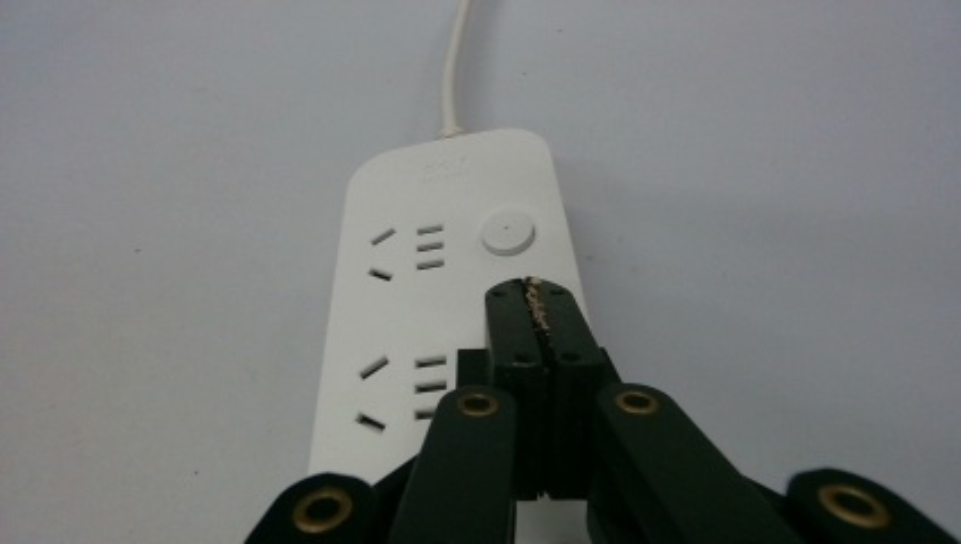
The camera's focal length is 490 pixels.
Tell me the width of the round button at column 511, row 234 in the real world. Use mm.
roughly 14 millimetres
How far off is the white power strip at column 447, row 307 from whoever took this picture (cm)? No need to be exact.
I'd estimate 13 centimetres.
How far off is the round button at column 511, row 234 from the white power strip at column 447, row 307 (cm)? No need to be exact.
3 centimetres
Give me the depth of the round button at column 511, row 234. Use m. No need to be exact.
I'd estimate 0.13 metres.
